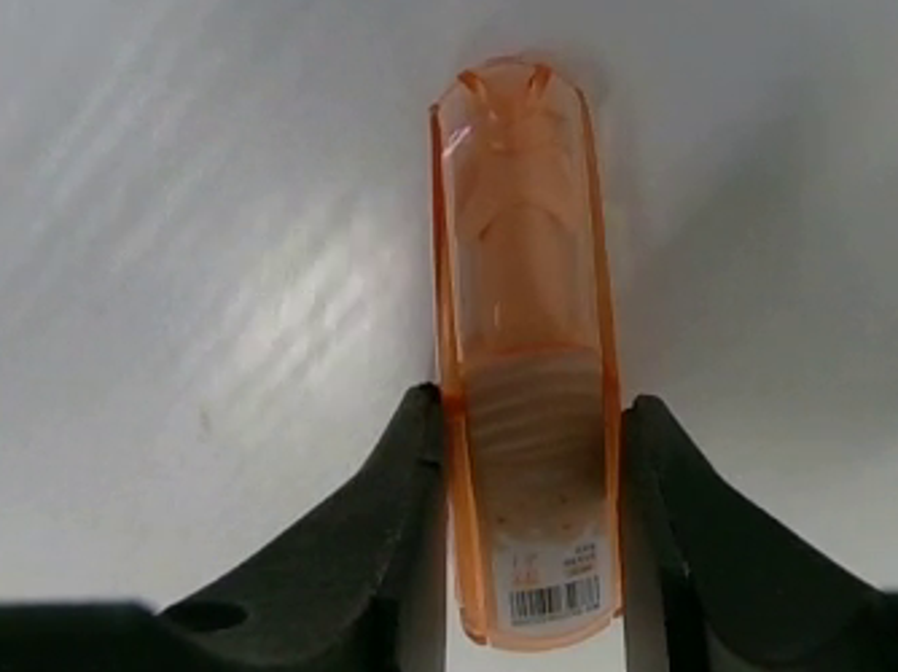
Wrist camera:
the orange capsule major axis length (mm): 78
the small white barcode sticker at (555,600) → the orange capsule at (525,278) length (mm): 44
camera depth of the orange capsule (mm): 131
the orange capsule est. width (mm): 23
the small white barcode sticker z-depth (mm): 140
